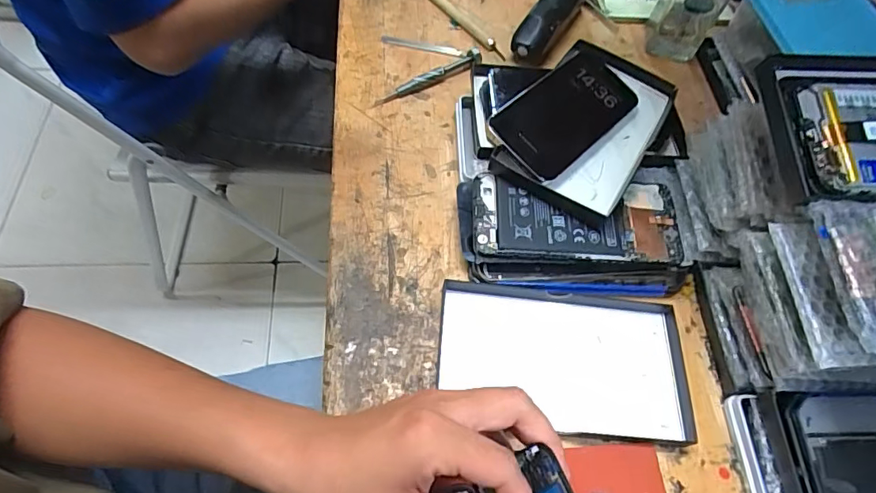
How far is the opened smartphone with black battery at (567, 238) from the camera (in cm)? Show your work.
Edges: (459, 218), (678, 230)
Real span ≈ 17.4 cm
Span in the image = √((678 − 459)² + (230 − 218)²) = 219 px
Focal length ≈ 510 px
Distance from the camera = focal length × real span ÷ span in the image = 510 × 17.4 ÷ 219 = 40.5 cm
